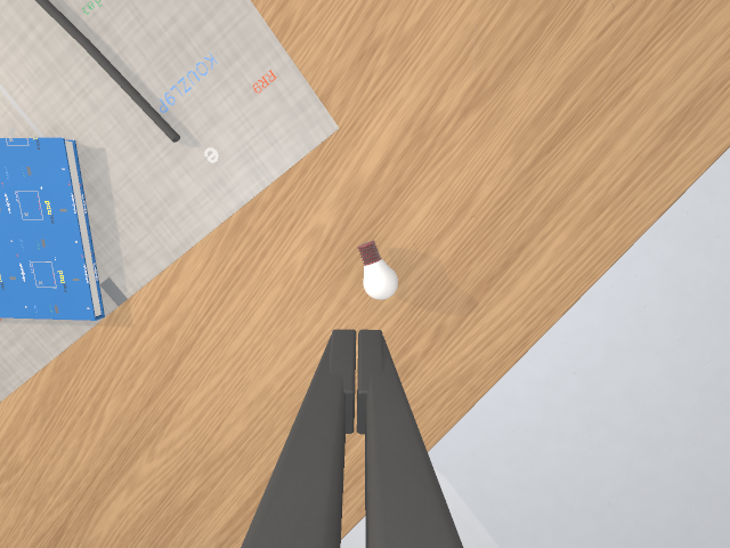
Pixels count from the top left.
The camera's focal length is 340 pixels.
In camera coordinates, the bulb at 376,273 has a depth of 231 mm.
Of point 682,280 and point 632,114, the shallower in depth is point 632,114.
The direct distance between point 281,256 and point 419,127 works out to 136 mm.
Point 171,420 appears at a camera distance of 294 mm.
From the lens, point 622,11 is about 208 mm away.
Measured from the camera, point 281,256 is 256 mm away.
